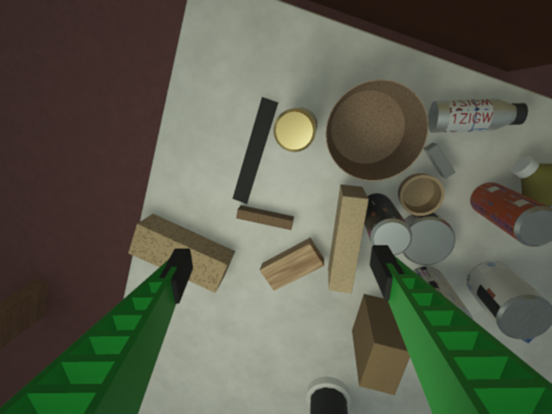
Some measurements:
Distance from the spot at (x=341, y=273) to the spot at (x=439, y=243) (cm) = 16.5
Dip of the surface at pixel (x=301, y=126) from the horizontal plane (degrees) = 0
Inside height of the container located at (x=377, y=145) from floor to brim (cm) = 8.4
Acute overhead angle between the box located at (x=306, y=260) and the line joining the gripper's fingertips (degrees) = 32
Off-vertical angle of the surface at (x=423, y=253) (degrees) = 90
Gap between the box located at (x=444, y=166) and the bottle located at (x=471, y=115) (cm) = 1.6
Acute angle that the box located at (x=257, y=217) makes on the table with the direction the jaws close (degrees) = 11
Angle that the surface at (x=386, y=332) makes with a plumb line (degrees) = 0
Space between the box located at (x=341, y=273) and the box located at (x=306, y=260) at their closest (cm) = 0.9
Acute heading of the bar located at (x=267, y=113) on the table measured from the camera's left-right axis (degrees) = 72
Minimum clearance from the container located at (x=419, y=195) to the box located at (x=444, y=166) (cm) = 0.9
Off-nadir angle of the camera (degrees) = 19
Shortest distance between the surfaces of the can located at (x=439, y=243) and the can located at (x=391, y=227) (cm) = 2.2
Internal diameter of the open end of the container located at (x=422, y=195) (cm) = 5.7
